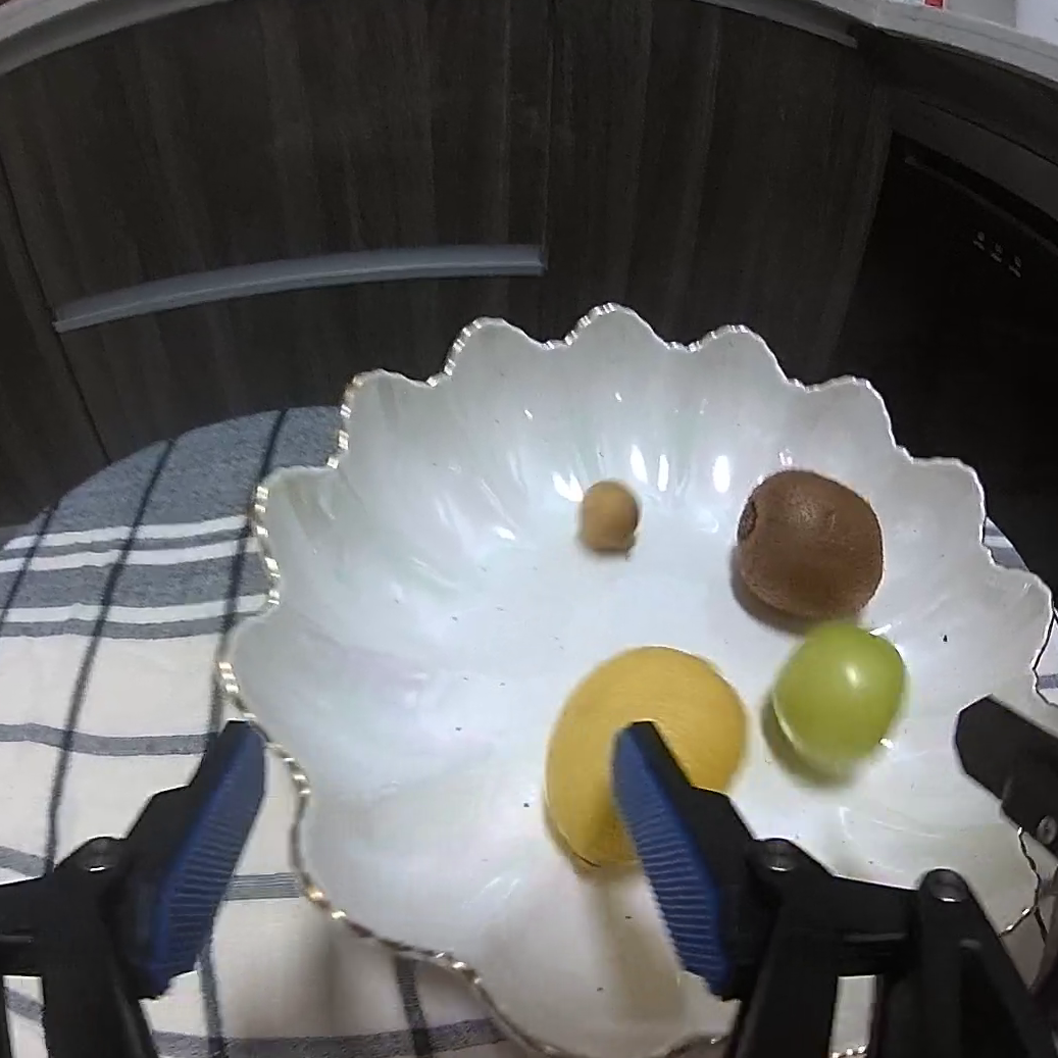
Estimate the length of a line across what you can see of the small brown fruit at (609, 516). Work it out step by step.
Physical size ≈ 2.8 cm
Opposite edges: (609, 481), (609, 552)
Size in pixels = 552 − 481 = 71 px
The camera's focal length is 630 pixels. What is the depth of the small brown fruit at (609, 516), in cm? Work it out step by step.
Distance = focal length × physical size / size in pixels = 630 × 2.8 / 71 = 24.8 cm
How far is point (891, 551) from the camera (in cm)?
21.5
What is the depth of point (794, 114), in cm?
46.0
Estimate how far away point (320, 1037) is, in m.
0.14
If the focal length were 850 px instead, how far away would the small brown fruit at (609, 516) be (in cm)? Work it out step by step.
Distance = focal length × physical size / size in pixels = 850 × 2.8 / 71 = 33.5 cm
